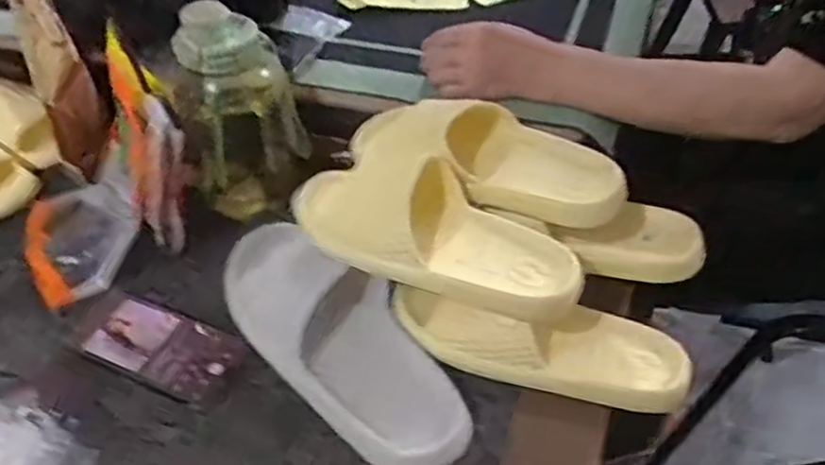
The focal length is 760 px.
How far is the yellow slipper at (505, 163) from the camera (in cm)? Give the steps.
Opposite edges: (370, 118), (621, 207)
Actual size across the view ≈ 24.0 cm
Size in the image = √((621 − 370)² + (207 − 118)²) = 266 px
Distance = focal length × actual size / size in the image = 760 × 24.0 / 266 = 68.6 cm
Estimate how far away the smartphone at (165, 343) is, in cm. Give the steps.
Opposite edges: (84, 319), (232, 377)
Actual size across the view ≈ 14.1 cm
Size in the image = √((232 − 84)² + (377 − 319)²) = 159 px
Distance = focal length × actual size / size in the image = 760 × 14.1 / 159 = 67.4 cm
